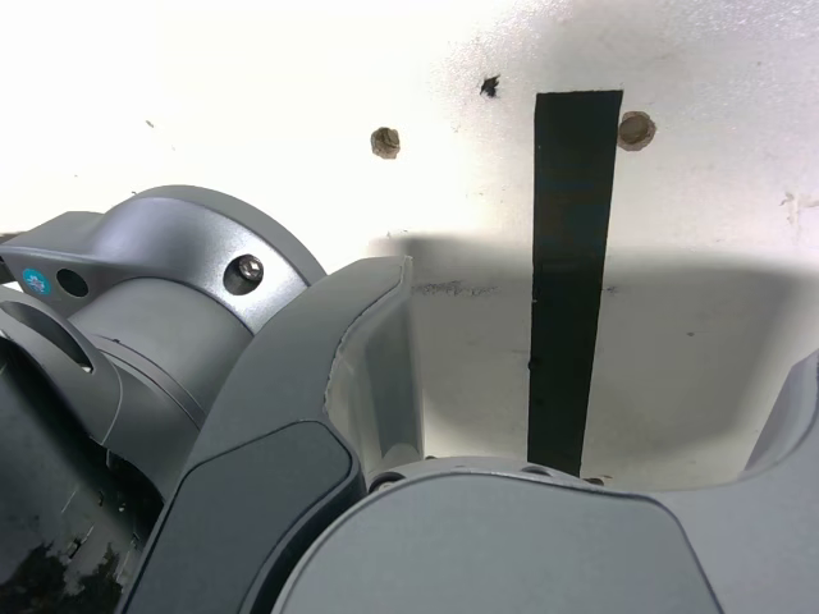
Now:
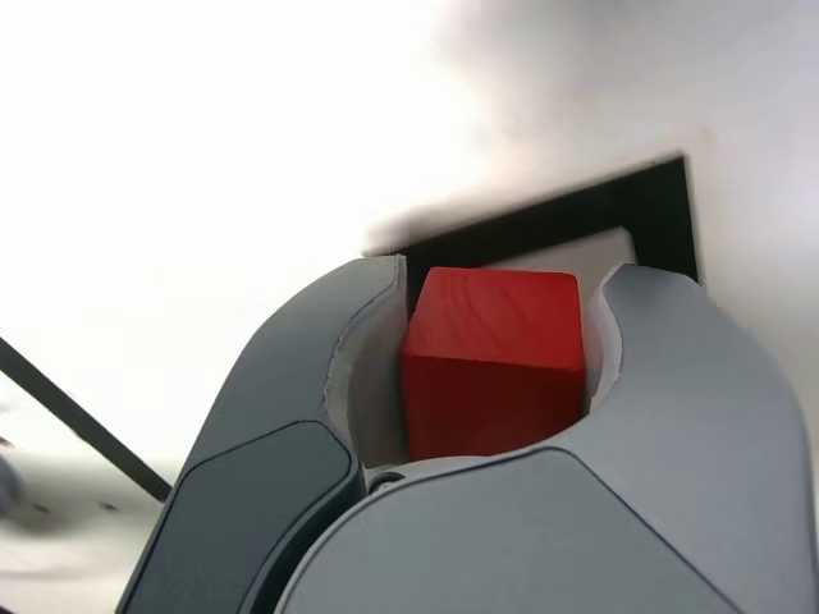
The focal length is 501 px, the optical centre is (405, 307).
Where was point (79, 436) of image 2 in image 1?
[528, 365]
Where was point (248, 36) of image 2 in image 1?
out of view
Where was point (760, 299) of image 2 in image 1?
out of view
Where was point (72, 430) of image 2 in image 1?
[527, 353]
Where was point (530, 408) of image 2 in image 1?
out of view
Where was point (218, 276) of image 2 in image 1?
out of view
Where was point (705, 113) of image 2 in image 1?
out of view
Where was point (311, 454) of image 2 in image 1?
on the gripper
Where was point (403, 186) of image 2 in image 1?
out of view
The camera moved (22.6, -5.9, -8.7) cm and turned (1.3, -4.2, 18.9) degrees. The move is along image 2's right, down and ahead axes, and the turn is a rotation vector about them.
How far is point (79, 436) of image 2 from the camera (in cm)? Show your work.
In image 1: (528, 365)
Lens distortion: small
Corrected for the turn = (528, 365) rotated by (-1.3, 4.2, -18.9) degrees = (582, 328)
Shift in x = 582 - 79 = 503 px
Pixels from centre = 582 - 405 = 177 px
Depth = (focal length * move right - pixels from centre * move ahead) / shift = (501 * 22.6 - 177 * (-8.7)) / 503 = (11322.6 - (-1539.9)) / 503 = 12862.5 / 503 = 25.6 cm
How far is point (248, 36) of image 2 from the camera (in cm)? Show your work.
In image 1: out of view, so can't triangulate
Depth by eye ~ 12.8 cm
